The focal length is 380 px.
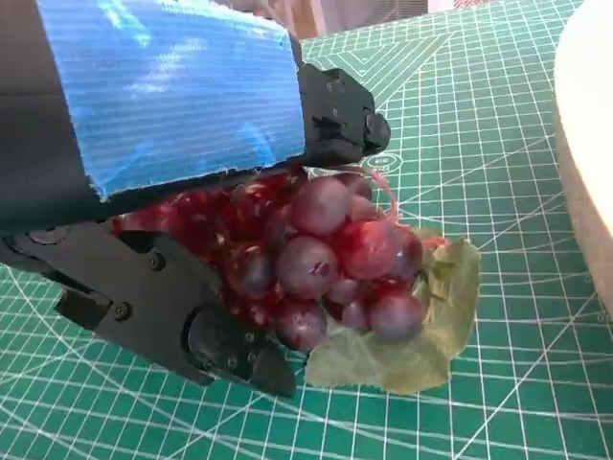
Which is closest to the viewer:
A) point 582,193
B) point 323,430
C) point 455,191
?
point 582,193

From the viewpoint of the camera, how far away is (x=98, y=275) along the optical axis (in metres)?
0.072

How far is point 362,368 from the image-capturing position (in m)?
0.122

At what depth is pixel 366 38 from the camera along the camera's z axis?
0.313 metres

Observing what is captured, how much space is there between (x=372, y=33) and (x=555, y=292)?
0.271 meters

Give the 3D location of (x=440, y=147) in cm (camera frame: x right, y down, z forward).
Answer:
(6.9, -4.4, 19.3)

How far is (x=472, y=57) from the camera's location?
24.5cm

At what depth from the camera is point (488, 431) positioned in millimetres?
104

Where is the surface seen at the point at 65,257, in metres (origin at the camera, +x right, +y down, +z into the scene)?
(-0.044, 0.005, 0.068)

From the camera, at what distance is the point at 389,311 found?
11.3 cm

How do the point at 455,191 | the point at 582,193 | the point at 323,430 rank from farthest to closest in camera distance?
1. the point at 455,191
2. the point at 323,430
3. the point at 582,193

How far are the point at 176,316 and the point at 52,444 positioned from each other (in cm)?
10.4

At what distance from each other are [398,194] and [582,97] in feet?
0.274

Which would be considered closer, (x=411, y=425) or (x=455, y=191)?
(x=411, y=425)

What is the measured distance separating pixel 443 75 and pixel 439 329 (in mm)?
184

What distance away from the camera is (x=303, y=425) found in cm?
11.9

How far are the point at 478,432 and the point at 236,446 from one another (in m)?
0.074

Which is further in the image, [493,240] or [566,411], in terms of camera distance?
[493,240]

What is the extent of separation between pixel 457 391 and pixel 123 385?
124 mm

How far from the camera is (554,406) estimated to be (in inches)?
4.10

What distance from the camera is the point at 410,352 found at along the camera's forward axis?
0.120m

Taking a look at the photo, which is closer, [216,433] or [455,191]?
[216,433]

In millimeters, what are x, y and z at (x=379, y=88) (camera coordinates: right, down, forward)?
(50, -96, 250)
